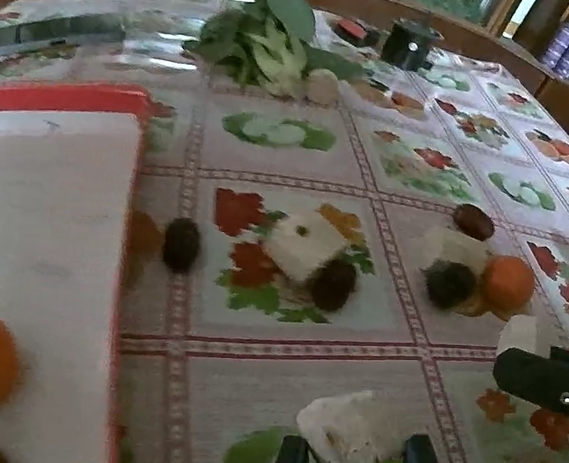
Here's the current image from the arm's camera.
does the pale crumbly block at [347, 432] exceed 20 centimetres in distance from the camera no
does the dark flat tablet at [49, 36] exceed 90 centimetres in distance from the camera no
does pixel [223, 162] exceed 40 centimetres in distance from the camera no
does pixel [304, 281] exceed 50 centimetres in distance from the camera no
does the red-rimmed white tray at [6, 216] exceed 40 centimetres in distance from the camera no
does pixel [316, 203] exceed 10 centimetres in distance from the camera yes
